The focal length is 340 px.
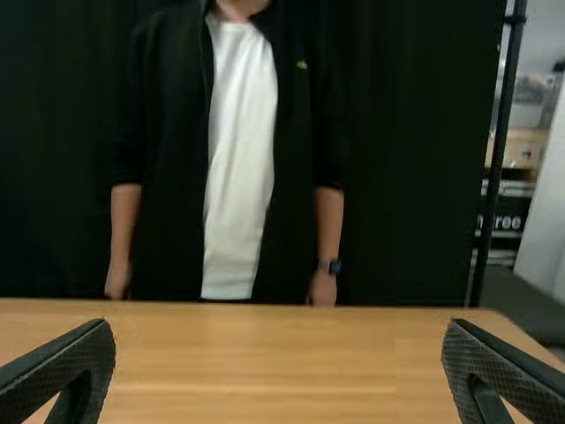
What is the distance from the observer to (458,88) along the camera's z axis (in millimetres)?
944

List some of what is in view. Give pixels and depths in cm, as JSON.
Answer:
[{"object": "white shirt", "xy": [235, 151], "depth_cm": 69.4}]

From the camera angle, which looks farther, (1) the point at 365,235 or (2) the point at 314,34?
(1) the point at 365,235

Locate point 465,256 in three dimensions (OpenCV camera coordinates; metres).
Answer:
(0.605, 0.138, 1.091)

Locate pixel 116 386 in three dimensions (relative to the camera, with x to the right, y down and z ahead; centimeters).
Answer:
(-21.6, 23.3, 45.6)

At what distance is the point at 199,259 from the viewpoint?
0.737 metres

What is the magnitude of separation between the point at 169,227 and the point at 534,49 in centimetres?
240.8

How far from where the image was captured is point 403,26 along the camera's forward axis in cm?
88.1

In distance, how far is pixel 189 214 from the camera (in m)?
0.714

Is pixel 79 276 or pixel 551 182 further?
pixel 551 182

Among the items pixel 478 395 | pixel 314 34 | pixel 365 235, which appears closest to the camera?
pixel 478 395

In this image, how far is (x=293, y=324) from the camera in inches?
24.32

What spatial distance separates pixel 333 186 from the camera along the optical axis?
78.6 cm

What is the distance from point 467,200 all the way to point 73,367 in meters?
1.152

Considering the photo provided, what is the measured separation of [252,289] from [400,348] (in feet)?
1.097

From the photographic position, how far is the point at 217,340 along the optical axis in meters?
0.564

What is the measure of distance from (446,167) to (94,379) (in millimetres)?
1076

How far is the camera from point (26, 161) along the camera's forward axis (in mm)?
807
